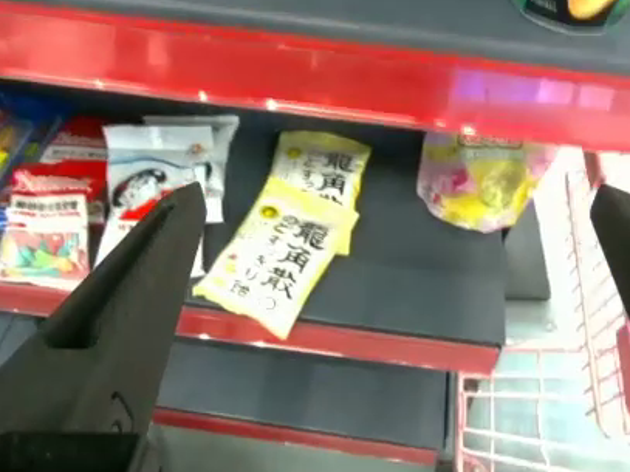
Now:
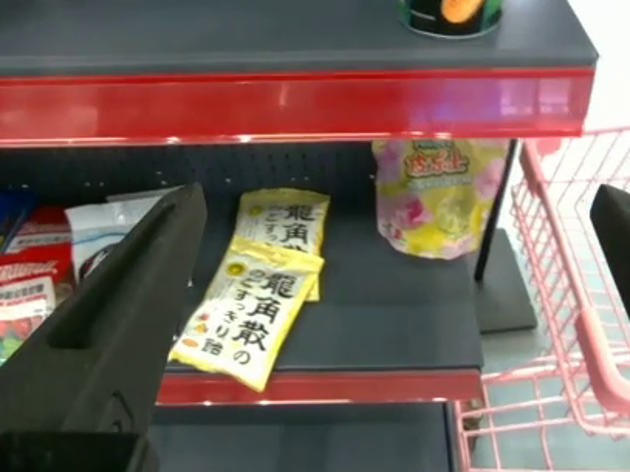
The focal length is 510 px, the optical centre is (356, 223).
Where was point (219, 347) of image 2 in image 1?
[246, 290]
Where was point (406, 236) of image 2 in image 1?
[445, 202]
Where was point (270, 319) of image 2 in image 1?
[299, 268]
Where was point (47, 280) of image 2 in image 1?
[81, 198]
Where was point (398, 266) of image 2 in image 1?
[432, 231]
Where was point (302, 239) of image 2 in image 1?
[339, 190]
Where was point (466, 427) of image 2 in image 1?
[466, 388]
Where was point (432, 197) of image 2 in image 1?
[480, 168]
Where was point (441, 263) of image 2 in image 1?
[476, 235]
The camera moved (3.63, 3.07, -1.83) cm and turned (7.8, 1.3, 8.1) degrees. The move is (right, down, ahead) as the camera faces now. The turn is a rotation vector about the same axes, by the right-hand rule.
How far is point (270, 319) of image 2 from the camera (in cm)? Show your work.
Match in image 1: (299, 268)
Lens distortion: small
Without the rotation = (299, 268) rotated by (-7.8, -1.3, -8.1) degrees = (298, 348)
Shift in y = 348 - 319 = 29 px
Pixels from centre = 348 - 223 = 125 px
Depth = (focal length × move down - pixels from centre × move ahead) / shift = (510 × 3.07 - 125 × (-1.83)) / 29 = (1565.7 - (-228.75)) / 29 = 1794.45 / 29 = 61.9 cm
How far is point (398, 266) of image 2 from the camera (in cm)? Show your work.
Match in image 1: (432, 231)
Lens distortion: small
Without the rotation = (432, 231) rotated by (-7.8, -1.3, -8.1) degrees = (426, 291)
Shift in x = 426 - 398 = 28 px
Pixels from centre = 426 - 356 = 70 px
Depth = (focal length × move right - pixels from centre × move ahead) / shift = (510 × 3.63 - 70 × (-1.83)) / 28 = (1851.3 - (-128.1)) / 28 = 1979.4 / 28 = 70.7 cm
